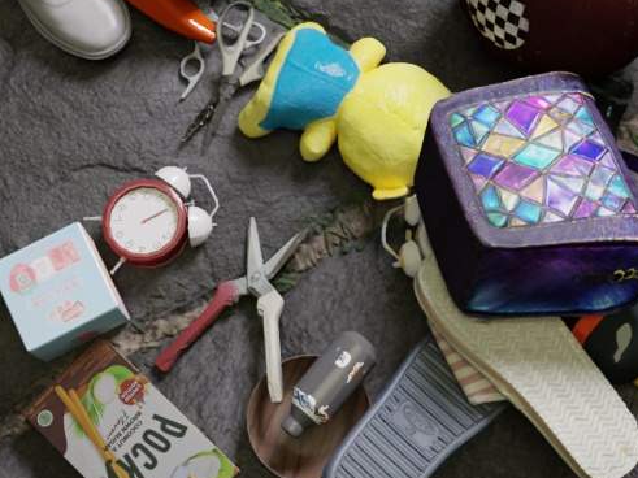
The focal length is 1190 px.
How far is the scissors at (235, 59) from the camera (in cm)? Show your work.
Opposite edges: (264, 16), (178, 148)
True size across the view ≈ 16.5 cm
Apparent size = √((264 - 178)² + (148 - 16)²) = 158 px
Distance from the camera = focal length · true size / apparent size = 1190 · 16.5 / 158 = 124.3 cm
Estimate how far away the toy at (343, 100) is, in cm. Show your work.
Opposite edges: (259, 78), (418, 155)
True size across the view ≈ 18.1 cm
Apparent size = √((418 - 259)² + (155 - 78)²) = 177 px
Distance from the camera = focal length · true size / apparent size = 1190 · 18.1 / 177 = 121.7 cm
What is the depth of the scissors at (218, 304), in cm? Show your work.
Opposite edges: (306, 231), (266, 383)
True size across the view ≈ 15.3 cm
Apparent size = √((306 - 266)² + (383 - 231)²) = 157 px
Distance from the camera = focal length · true size / apparent size = 1190 · 15.3 / 157 = 116.0 cm
